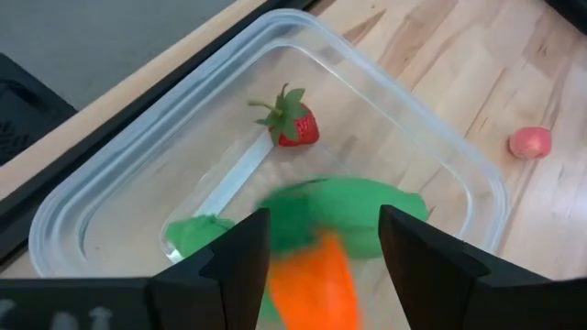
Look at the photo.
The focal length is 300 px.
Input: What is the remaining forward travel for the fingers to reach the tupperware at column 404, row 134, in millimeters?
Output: Along the gripper's pointing direction, the tupperware at column 404, row 134 lies ahead of the fingertips by 142 mm.
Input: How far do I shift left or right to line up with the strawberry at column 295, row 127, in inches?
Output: The off-center distance of the strawberry at column 295, row 127 from the gripper centerline is 0.4 in to the left.
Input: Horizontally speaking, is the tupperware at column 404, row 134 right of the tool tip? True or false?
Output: True.
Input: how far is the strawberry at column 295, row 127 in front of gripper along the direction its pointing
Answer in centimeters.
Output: The remaining forward travel before the fingers are even with the strawberry at column 295, row 127 is 8.7 cm.
